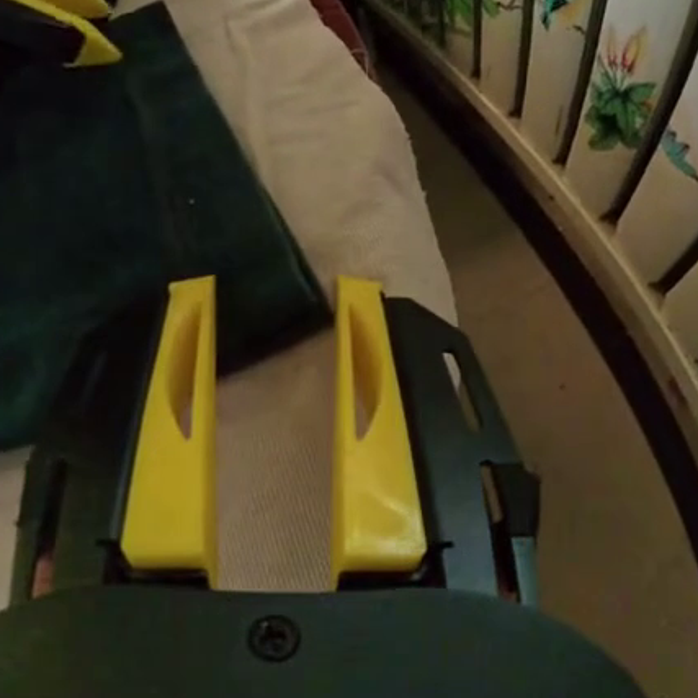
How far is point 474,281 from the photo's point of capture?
114.0 cm

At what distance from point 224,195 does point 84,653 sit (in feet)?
0.678

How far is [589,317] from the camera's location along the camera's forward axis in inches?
39.79

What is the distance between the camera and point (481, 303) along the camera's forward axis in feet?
3.677

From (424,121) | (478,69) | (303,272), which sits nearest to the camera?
(303,272)

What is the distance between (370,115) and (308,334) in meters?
0.128

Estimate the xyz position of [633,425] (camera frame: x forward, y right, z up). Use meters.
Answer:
(0.961, 0.653, -0.187)

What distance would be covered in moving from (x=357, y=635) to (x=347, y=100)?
0.834 ft

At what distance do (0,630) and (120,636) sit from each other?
1.7 cm

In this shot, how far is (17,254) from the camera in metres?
0.223

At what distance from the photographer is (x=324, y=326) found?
7.65 inches

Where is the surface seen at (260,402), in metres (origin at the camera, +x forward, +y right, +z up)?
(0.188, -0.036, -0.023)

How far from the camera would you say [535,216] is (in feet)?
3.385

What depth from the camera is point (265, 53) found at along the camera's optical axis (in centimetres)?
26.7

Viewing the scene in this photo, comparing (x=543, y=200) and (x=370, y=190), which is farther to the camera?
(x=543, y=200)

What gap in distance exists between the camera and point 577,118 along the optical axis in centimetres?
65.3

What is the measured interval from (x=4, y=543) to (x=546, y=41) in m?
0.884

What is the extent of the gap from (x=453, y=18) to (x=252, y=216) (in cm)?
91.1

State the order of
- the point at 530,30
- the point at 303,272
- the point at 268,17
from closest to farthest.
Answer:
the point at 303,272 → the point at 268,17 → the point at 530,30

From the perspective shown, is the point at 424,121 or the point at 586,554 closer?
the point at 586,554

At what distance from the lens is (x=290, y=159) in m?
0.229

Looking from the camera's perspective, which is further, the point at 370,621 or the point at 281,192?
the point at 281,192

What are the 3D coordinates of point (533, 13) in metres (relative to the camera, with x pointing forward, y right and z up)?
(0.590, 0.324, 0.515)
